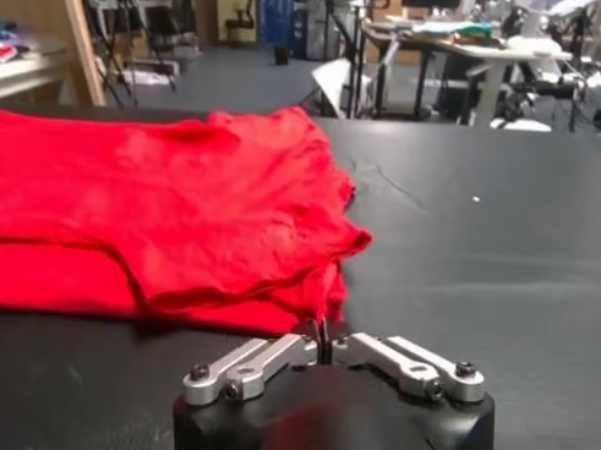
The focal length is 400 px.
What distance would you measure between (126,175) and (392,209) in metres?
0.260

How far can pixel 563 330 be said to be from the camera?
9.61 inches

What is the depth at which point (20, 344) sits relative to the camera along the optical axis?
8.88 inches

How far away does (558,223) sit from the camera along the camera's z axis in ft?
1.166

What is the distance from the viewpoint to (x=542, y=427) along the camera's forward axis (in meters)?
0.190

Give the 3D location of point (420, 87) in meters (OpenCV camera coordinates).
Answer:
(0.947, -1.085, 3.193)

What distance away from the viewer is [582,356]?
0.228 metres

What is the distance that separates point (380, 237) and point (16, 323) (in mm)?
257

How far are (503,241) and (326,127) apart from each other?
0.306 m

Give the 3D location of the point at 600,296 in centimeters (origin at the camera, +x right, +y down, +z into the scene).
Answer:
(20.6, 4.9, 27.3)

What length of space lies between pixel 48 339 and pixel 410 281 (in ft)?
0.755

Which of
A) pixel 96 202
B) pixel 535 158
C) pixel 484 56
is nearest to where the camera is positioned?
pixel 96 202

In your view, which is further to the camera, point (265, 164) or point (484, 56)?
point (484, 56)

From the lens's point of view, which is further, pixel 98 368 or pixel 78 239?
pixel 78 239

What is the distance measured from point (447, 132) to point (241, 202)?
1.141ft

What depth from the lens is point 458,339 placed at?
23.7 cm

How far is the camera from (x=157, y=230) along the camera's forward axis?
0.973 ft

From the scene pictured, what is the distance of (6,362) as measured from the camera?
0.704ft

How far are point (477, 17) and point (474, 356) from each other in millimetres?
2960

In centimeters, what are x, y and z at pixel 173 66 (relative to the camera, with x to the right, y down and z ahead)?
(-143.3, -178.0, 454.5)

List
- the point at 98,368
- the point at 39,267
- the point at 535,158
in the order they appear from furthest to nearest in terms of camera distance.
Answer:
the point at 535,158 → the point at 39,267 → the point at 98,368

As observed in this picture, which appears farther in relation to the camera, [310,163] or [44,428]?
[310,163]

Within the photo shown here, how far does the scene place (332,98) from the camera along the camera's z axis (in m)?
3.034
